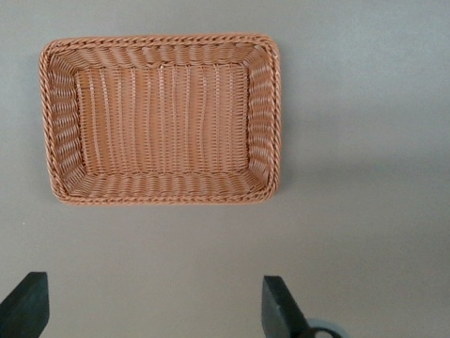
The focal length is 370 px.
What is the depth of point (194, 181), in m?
0.585
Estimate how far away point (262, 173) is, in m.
0.559
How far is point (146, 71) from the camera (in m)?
0.576
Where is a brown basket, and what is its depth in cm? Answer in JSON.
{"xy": [160, 50], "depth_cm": 53.5}
